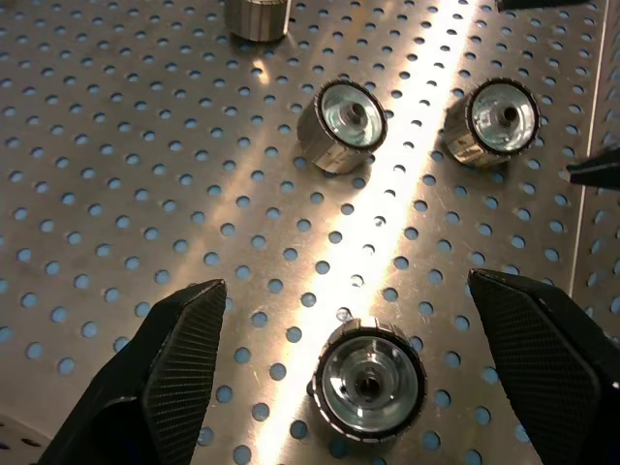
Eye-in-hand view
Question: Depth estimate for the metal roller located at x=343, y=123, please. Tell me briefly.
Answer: The depth is 172 mm.

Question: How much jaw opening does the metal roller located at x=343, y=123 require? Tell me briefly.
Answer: My estimate is 42 mm.

